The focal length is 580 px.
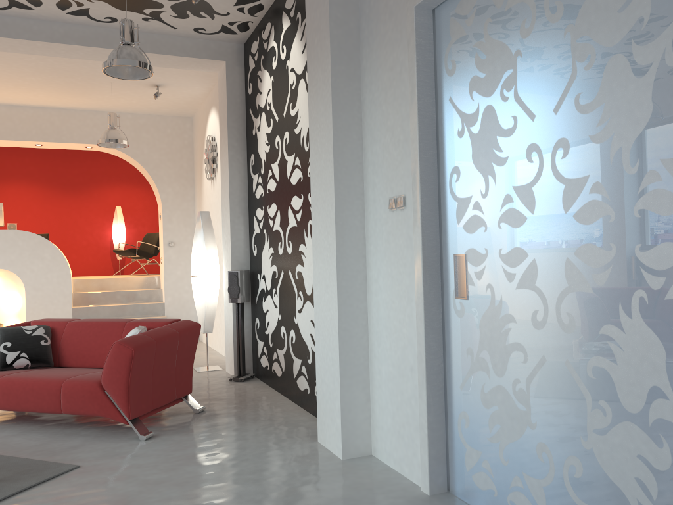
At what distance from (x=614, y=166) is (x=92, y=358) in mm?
4243

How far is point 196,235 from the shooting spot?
655 cm

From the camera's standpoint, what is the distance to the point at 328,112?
140 inches

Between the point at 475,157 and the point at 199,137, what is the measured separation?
670 cm

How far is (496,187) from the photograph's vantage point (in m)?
2.57

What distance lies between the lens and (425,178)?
2.96 m

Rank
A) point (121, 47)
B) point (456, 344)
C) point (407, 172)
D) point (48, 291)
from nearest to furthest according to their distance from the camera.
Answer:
point (456, 344)
point (407, 172)
point (121, 47)
point (48, 291)

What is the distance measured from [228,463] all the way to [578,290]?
7.62 feet

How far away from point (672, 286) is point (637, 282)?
121 millimetres

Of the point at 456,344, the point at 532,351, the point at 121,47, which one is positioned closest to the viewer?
the point at 532,351

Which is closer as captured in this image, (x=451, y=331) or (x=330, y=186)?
(x=451, y=331)

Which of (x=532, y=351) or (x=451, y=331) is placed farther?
(x=451, y=331)

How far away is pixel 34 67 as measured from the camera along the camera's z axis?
6697mm

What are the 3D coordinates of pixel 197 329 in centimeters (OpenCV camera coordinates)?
(-114, 64, 480)

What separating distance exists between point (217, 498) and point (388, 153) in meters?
2.05

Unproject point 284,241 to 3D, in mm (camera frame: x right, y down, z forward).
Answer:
(-447, -94, 5045)

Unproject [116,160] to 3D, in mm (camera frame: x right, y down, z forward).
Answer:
(-4376, -1820, 11567)

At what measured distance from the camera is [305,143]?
4524 mm

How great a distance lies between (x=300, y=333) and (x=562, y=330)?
277 centimetres

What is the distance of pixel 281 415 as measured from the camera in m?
4.53

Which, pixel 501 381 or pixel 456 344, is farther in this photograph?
pixel 456 344

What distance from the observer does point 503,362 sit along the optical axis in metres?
2.55

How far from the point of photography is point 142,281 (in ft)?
30.7
